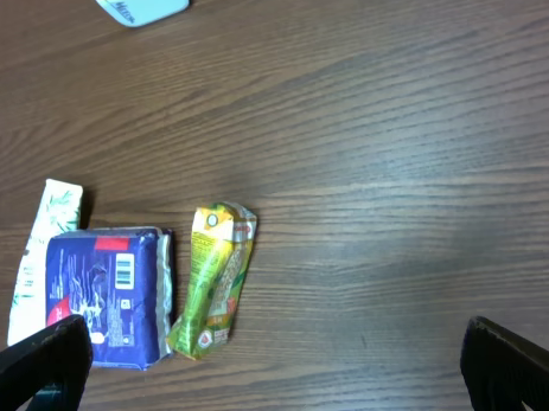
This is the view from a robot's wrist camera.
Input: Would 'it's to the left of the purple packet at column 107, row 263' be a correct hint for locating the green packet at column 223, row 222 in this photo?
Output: no
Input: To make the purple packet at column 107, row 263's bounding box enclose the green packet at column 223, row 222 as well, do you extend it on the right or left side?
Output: right
